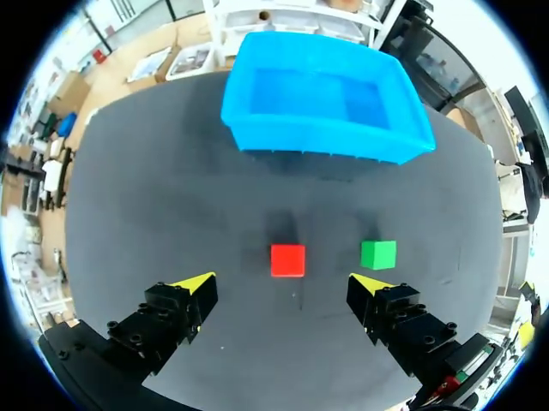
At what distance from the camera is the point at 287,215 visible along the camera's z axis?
19.3 centimetres

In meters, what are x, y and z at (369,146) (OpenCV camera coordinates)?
(0.095, -0.069, 0.173)

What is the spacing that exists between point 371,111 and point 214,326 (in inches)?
14.20

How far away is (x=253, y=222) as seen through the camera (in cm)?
18.9

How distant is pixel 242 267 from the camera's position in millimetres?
182

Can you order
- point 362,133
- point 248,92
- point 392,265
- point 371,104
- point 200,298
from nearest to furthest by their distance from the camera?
point 200,298 → point 362,133 → point 392,265 → point 248,92 → point 371,104

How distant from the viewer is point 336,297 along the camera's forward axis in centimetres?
18.5

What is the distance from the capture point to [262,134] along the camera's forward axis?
0.17 metres

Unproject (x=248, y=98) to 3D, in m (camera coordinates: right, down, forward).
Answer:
(-0.042, -0.138, 0.192)

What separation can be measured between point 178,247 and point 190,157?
0.348 feet

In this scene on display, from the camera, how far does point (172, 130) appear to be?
195mm

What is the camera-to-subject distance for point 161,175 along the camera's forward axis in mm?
187

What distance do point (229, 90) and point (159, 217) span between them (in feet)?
0.53

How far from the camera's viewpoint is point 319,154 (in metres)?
0.20

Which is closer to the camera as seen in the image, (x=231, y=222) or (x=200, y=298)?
(x=200, y=298)

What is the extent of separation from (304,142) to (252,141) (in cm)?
5.5

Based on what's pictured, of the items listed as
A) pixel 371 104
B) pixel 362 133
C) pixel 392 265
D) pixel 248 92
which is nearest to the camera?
pixel 362 133

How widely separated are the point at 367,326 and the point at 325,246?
12.7cm

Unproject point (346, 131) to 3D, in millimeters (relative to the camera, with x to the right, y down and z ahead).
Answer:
(56, -68, 141)

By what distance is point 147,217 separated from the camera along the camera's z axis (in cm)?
17.8

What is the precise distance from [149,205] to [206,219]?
83mm

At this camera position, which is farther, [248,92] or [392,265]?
[248,92]

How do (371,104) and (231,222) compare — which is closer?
(231,222)
